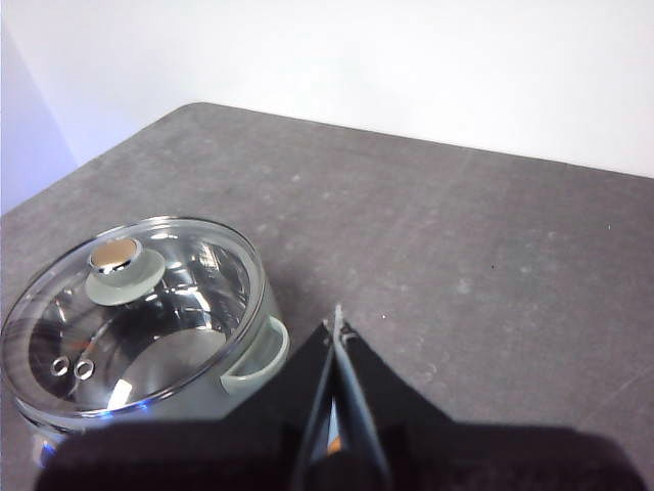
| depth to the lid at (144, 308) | 52.9 cm |
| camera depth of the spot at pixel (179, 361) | 53.2 cm |
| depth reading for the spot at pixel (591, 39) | 64.5 cm |
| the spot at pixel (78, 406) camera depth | 35.7 cm |
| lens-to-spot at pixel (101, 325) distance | 49.3 cm |
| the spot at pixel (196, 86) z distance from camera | 106.5 cm |
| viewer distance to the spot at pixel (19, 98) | 133.2 cm |
